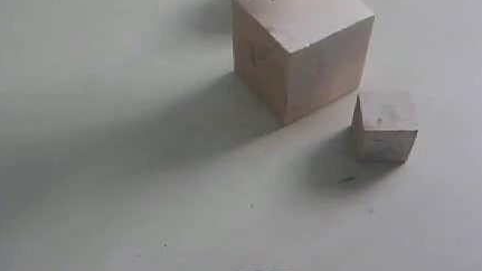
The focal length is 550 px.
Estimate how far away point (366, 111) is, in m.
0.414
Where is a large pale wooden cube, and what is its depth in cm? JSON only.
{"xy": [302, 29], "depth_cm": 40.4}
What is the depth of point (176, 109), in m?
0.463
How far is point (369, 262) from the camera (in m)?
0.382
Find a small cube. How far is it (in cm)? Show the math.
Pixel: (384, 119)
Edge pixels: (384, 161), (386, 95)
Apparent size = √((386 − 384)² + (161 − 95)²) = 66 px
Actual size ≈ 5.1 cm
Distance from the camera = focal length × actual size ÷ apparent size = 550 × 5.1 ÷ 66 = 42.5 cm
